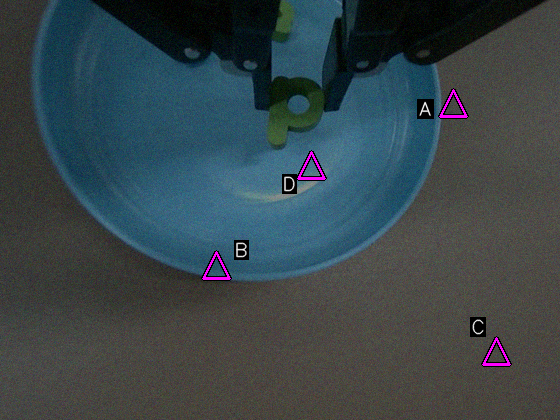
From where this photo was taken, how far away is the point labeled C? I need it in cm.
19.0 centimetres
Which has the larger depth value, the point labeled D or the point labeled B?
The point labeled D
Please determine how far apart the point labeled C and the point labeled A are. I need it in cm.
15.0 centimetres
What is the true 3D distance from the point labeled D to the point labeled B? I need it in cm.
7.6 centimetres
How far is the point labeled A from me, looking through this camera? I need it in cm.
21.5 centimetres
